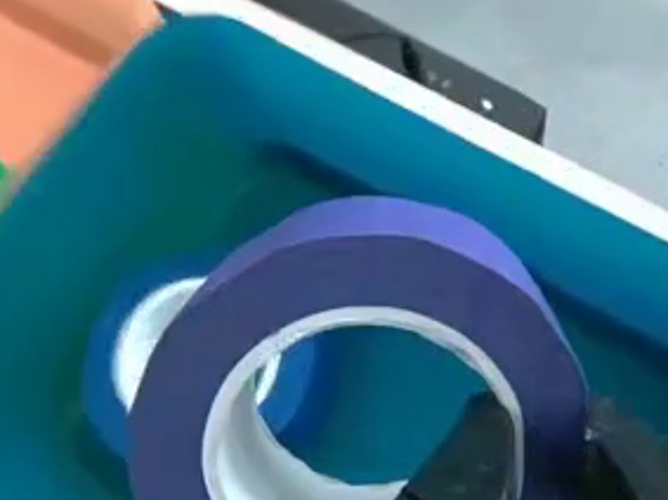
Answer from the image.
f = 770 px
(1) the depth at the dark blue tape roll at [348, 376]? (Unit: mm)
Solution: 221 millimeters.
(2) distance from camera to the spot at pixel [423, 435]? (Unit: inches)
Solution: 8.3 inches.
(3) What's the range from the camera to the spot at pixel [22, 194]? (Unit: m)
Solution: 0.187 meters.
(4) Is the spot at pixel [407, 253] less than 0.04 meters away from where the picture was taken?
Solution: No.
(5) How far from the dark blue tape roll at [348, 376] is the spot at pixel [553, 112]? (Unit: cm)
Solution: 105.8 centimeters.
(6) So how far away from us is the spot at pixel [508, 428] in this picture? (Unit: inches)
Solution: 3.5 inches.
